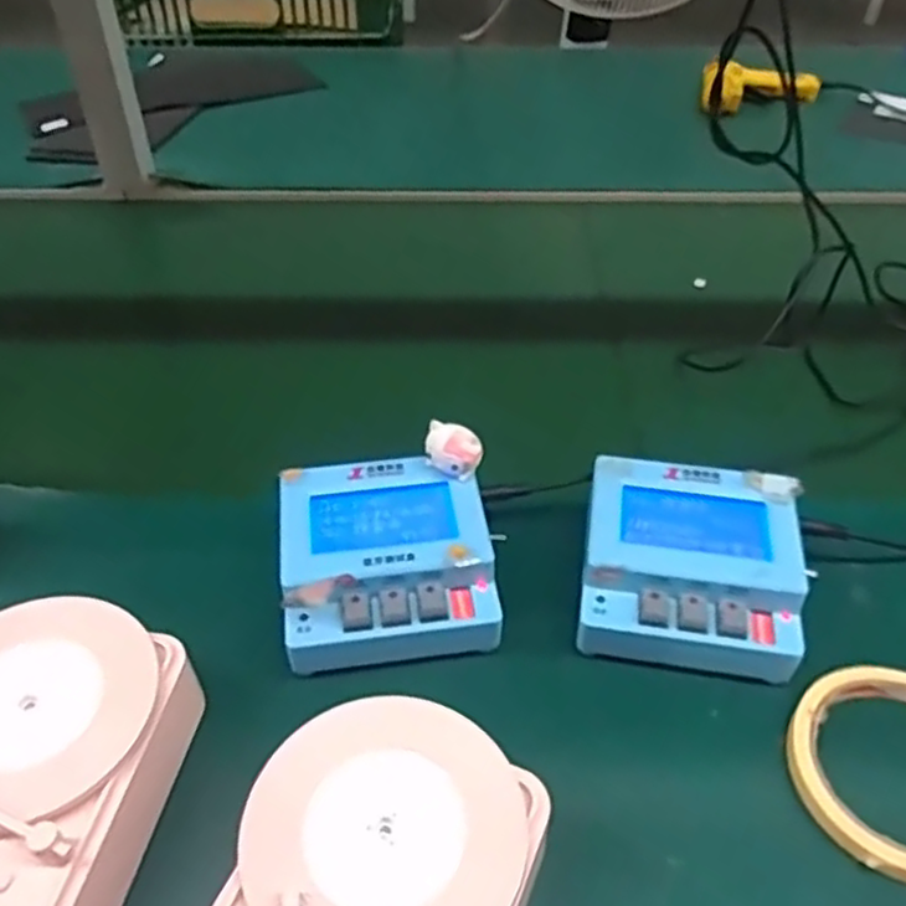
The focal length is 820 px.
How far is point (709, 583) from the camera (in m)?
0.389
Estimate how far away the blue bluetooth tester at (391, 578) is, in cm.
41.0
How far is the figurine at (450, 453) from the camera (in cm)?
42.4
